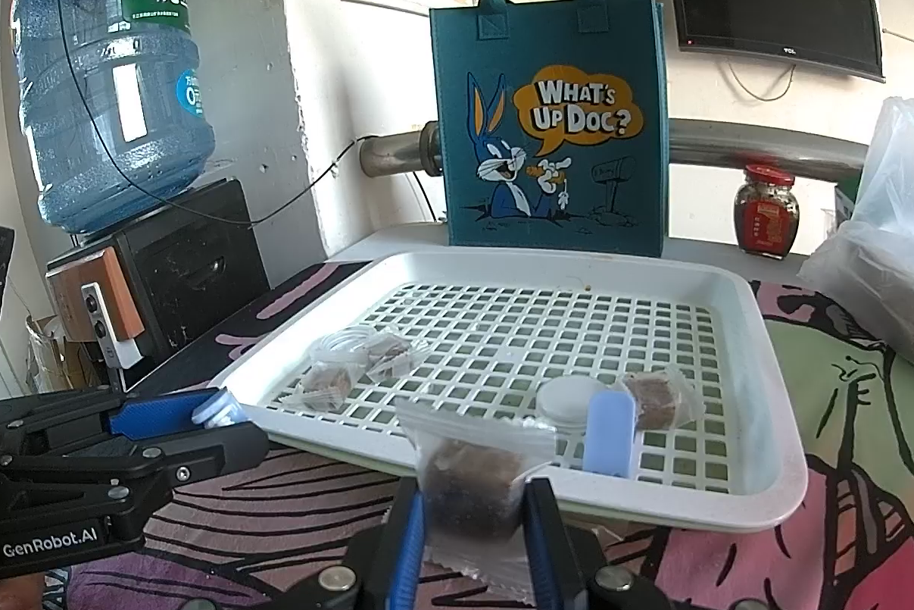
will need to grip the brown snack at (470, 485), how wide is it The brown snack at (470, 485): about 2.5 centimeters.
Distance from camera: which is greater, the brown snack at (470, 485) or the tray at (508, 320)? The more distant is the tray.
